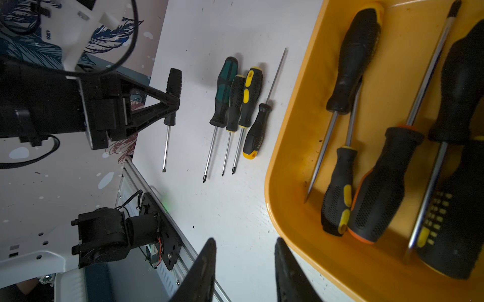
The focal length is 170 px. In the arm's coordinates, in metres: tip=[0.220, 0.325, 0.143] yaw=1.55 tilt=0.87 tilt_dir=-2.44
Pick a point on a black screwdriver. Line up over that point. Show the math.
Black screwdriver: at (175, 80)
Where the gripper would land: (307, 214)
Error right in the picture ≈ -0.131 m
Error up in the picture ≈ 0.149 m
Picture right, in the arm's axes = (cos(yaw), sin(yaw)) = (cos(1.55), sin(1.55)) = (0.021, 1.000)
Picture up, in the arm's axes = (-sin(yaw), cos(yaw)) = (-1.000, 0.021)
Move = error right × picture right + error up × picture up = -0.131 × (0.021, 1.000) + 0.149 × (-1.000, 0.021) = (-0.152, -0.128) m
Target = tip + move = (0.220, 0.325) + (-0.152, -0.128) = (0.068, 0.197) m
Distance to move = √((-0.152)² + (-0.128)²) = 0.199 m
Lined up before moving (within 0.02 m)? 0.199 ≥ 0.02, so no
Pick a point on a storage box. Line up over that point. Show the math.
Storage box: at (285, 209)
Where the gripper would land: (307, 214)
Error right in the picture ≈ -0.016 m
Error up in the picture ≈ 0.006 m
Picture right, in the arm's axes = (cos(yaw), sin(yaw)) = (cos(1.55), sin(1.55)) = (0.021, 1.000)
Picture up, in the arm's axes = (-sin(yaw), cos(yaw)) = (-1.000, 0.021)
Move = error right × picture right + error up × picture up = -0.016 × (0.021, 1.000) + 0.006 × (-1.000, 0.021) = (-0.006, -0.016) m
Target = tip + move = (0.220, 0.325) + (-0.006, -0.016) = (0.214, 0.309) m
Distance to move = √((-0.006)² + (-0.016)²) = 0.017 m
Lined up before moving (within 0.02 m)? 0.017 < 0.02, so yes
